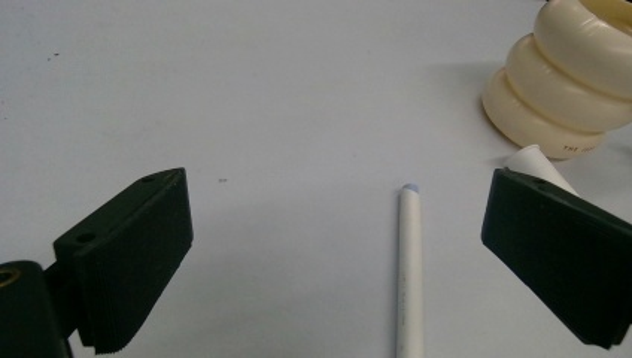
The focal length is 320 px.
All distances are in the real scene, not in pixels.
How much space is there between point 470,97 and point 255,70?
0.200 meters

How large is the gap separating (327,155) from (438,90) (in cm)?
14.9

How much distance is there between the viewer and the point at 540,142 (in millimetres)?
254

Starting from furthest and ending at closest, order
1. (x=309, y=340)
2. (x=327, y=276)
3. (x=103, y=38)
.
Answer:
(x=103, y=38) → (x=327, y=276) → (x=309, y=340)

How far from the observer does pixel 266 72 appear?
260 mm

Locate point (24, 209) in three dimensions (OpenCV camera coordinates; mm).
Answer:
(-141, 15, 156)

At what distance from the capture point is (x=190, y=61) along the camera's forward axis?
0.809 ft

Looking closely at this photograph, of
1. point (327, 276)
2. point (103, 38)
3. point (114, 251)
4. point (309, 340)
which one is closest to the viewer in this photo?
point (114, 251)

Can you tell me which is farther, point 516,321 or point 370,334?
point 516,321

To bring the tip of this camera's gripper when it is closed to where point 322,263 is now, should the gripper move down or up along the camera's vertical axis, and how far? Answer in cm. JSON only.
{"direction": "down", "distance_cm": 3.9}

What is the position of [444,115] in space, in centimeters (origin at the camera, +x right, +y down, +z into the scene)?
(11.3, -5.4, 27.8)

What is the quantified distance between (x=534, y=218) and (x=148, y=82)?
0.236 metres

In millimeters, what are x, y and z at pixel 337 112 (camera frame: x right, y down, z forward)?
(18, -51, 249)

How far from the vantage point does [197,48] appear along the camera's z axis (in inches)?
10.17

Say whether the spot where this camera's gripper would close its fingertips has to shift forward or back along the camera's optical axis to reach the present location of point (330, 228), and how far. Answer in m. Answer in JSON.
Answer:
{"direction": "forward", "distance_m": 0.074}

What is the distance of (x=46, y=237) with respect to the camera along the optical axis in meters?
0.150

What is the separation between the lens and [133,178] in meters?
0.178

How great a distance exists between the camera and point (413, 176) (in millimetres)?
226

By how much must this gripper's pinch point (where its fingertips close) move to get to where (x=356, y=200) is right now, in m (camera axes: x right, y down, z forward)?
(0.016, 0.007, 0.090)

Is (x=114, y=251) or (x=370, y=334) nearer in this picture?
(x=114, y=251)

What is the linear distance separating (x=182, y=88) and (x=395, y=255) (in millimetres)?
182

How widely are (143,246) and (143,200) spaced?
1.0 cm

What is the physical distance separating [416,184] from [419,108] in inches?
3.38

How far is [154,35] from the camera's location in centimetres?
25.7

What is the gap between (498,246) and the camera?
0.093 meters

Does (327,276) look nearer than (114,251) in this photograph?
No

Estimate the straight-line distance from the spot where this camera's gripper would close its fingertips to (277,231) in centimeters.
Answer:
7.6
